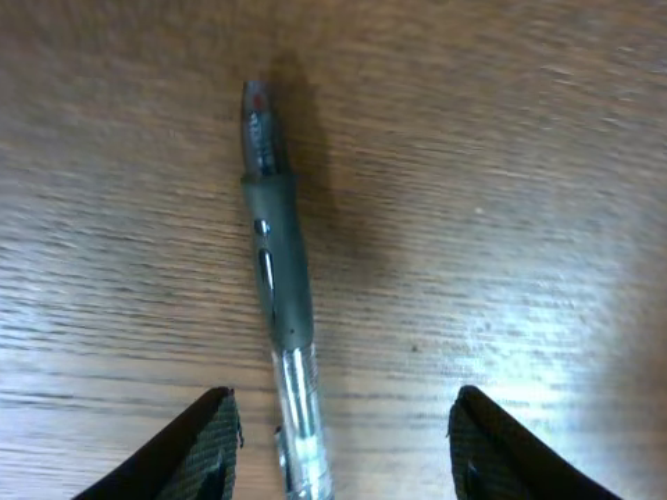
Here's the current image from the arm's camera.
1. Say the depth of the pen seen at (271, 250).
9.4 centimeters
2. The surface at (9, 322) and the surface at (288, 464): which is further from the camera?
the surface at (288, 464)
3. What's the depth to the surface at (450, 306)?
11.2 centimeters
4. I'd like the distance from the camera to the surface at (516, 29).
8.6 centimeters
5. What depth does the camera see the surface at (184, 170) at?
9.5 centimeters
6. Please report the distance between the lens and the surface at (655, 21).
8.6 centimeters
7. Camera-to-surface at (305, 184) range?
9.8 centimeters
